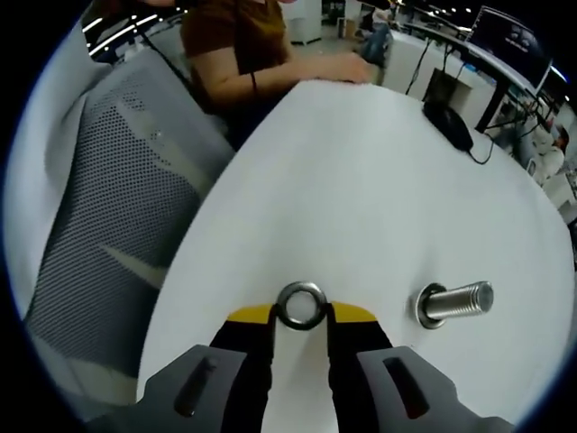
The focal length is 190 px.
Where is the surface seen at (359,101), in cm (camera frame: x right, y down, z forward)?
(9.8, -18.4, 24.5)

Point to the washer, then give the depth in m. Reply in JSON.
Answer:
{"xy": [301, 305], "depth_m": 0.128}

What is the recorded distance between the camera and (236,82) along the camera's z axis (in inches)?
11.78

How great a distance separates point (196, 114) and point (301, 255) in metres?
0.185

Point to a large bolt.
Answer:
[452,302]

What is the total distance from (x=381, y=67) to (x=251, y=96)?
3557 millimetres

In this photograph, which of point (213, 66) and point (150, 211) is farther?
point (213, 66)

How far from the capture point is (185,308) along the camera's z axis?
4.99 inches

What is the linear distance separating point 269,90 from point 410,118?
256 millimetres

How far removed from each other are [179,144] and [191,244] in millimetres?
106

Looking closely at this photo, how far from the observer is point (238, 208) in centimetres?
16.6

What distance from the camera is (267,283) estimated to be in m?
0.136

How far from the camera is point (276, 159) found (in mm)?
191

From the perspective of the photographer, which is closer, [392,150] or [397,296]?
[397,296]

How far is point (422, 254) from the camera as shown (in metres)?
0.136

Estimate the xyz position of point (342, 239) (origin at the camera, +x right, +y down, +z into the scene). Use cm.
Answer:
(3.7, 1.5, 14.8)

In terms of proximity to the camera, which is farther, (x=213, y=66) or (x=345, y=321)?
(x=213, y=66)

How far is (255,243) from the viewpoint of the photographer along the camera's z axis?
5.93 inches

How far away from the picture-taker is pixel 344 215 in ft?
0.517
